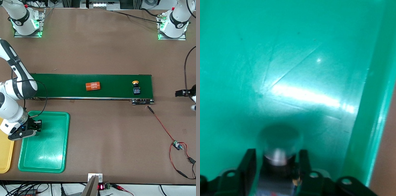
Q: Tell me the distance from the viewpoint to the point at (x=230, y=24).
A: About 21.2 centimeters
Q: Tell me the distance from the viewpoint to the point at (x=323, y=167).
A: About 19.7 centimeters
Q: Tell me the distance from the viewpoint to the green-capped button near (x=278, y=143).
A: About 15.4 centimeters
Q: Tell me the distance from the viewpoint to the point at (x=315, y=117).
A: About 20.0 centimeters
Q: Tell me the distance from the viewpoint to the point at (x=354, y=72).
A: About 20.2 centimeters
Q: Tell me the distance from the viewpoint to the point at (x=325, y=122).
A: About 20.0 centimeters
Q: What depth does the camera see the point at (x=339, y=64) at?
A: About 20.4 centimeters
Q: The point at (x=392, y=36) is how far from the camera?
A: About 18.9 centimeters
